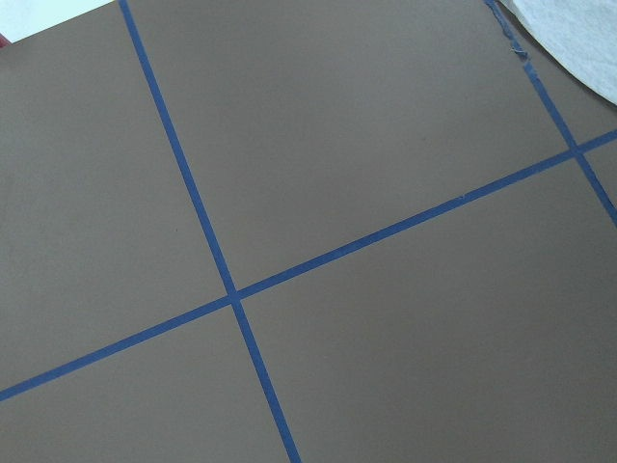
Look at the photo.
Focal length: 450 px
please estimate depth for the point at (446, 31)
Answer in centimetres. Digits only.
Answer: 52.2
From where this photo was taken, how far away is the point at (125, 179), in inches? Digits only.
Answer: 20.1
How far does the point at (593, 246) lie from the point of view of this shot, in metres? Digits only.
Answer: 0.467
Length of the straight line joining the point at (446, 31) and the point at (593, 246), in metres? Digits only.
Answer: 0.289
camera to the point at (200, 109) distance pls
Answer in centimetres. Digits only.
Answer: 52.2
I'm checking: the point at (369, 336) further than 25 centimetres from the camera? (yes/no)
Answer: yes
